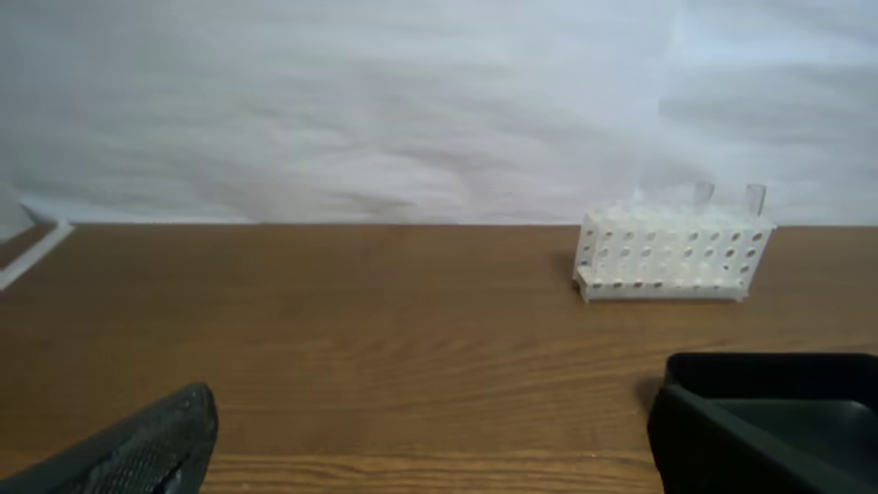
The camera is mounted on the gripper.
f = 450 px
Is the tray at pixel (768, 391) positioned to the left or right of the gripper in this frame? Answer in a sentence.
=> To line up with the tray at pixel (768, 391), the gripper must shift right.
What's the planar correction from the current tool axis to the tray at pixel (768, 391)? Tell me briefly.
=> Shift 10.4 inches to the right and 7.2 inches down.
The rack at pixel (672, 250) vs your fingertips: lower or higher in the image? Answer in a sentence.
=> The rack at pixel (672, 250) is higher in the image.
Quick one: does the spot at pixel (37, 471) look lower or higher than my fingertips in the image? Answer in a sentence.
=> In the image, the spot at pixel (37, 471) appears lower than the fingertips.
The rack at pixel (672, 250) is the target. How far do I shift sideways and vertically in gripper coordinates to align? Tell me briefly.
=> It's 9.4 inches to the right and 5.1 inches down.
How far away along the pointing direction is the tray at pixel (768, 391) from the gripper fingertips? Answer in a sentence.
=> The gripper's remaining advance to be level with the tray at pixel (768, 391) is 7.9 inches.
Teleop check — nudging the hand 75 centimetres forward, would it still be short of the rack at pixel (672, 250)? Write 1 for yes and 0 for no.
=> 0
